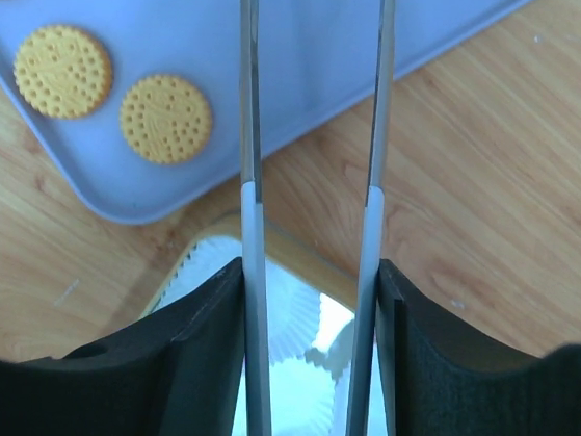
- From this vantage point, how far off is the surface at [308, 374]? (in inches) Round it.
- Looks like 10in.
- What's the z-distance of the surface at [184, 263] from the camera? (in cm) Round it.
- I'd estimate 22cm.
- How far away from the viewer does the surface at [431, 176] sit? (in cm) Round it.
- That's 26cm.
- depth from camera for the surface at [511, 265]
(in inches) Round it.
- It's roughly 10in from the lens.
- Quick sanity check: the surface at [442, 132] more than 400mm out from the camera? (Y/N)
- N
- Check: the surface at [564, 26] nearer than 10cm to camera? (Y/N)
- N
